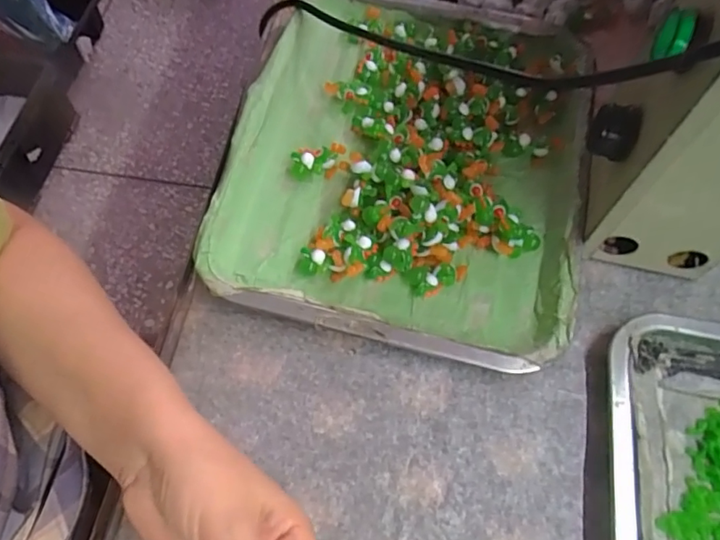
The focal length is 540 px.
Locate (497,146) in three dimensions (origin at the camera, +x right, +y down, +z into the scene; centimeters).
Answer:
(10.0, -9.0, 40.4)

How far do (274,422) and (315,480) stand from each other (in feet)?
0.135

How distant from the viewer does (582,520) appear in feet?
0.992

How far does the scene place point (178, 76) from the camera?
4.853ft

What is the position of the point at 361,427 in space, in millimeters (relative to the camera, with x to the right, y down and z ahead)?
(1, 94, 321)

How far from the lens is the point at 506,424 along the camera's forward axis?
324 millimetres

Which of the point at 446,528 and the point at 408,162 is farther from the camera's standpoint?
the point at 408,162

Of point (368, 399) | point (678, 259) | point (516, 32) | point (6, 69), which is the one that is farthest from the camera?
point (6, 69)

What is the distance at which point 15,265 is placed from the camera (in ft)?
1.006

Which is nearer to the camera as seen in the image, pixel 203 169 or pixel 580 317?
pixel 580 317

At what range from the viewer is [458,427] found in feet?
1.059

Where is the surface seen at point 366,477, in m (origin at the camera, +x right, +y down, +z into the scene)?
(0.004, 0.119, 0.308)

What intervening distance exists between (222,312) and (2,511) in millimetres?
157

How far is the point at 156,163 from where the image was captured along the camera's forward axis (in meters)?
1.331

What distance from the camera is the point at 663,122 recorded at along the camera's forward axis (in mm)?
285

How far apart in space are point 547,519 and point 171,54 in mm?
1569

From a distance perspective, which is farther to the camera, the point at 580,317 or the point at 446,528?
the point at 580,317

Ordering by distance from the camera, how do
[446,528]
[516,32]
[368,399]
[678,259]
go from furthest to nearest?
[516,32] → [678,259] → [368,399] → [446,528]

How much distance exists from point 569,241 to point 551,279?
0.092 ft

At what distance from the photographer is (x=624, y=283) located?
1.223ft

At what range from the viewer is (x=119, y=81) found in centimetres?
148.0

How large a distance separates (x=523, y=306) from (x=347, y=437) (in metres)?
0.142

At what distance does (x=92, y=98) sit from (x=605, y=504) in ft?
5.016
